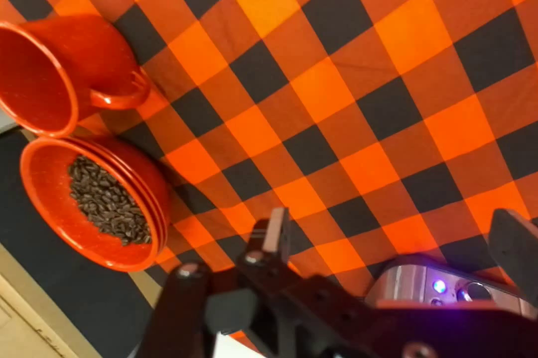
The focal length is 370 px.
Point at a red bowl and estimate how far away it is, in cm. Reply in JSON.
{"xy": [37, 183], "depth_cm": 38.8}
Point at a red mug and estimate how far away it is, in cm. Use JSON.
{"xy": [99, 59], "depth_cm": 29.8}
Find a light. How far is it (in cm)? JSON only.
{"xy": [439, 286], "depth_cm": 31.6}
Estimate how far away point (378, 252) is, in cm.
36.9
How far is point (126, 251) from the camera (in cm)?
42.0
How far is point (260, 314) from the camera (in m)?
0.117
